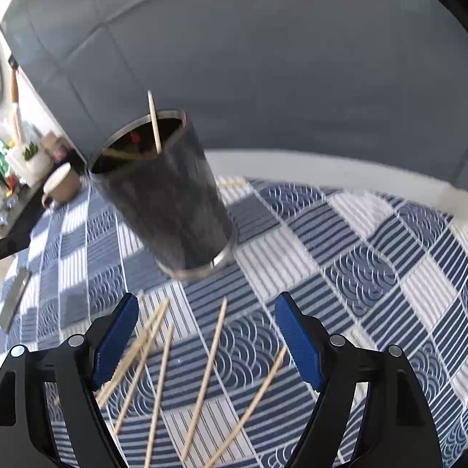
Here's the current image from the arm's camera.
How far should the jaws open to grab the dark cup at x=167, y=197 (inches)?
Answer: around 3.6in
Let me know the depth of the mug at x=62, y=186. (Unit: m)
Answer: around 0.468m
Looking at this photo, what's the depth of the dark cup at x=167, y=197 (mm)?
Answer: around 173mm
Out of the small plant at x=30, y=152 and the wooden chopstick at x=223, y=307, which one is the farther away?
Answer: the small plant
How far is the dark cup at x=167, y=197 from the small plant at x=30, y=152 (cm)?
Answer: around 64.7cm
